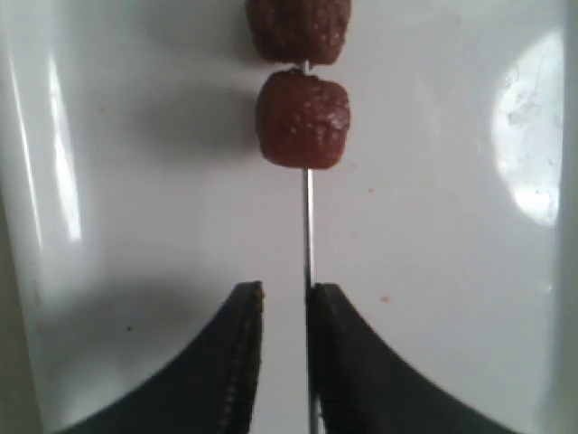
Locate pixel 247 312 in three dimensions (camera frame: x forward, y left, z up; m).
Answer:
(0.096, 0.008, -0.025)

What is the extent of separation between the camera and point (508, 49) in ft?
0.50

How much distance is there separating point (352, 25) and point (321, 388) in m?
0.10

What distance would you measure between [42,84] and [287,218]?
7.6 centimetres

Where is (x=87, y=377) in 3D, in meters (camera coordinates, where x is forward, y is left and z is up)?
(0.128, 0.057, -0.051)

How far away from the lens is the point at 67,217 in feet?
0.40

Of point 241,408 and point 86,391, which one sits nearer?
point 241,408

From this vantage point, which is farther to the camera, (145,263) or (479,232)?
(479,232)

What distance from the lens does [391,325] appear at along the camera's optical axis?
0.15m

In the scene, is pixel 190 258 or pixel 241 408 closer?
pixel 241 408

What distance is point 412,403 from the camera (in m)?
0.07

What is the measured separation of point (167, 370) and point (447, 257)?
11.3cm

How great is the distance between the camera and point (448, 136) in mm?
151

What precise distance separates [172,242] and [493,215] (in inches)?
4.38

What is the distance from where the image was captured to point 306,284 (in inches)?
5.40

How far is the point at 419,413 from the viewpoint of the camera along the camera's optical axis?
0.06 metres

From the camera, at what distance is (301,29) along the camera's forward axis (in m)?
0.10
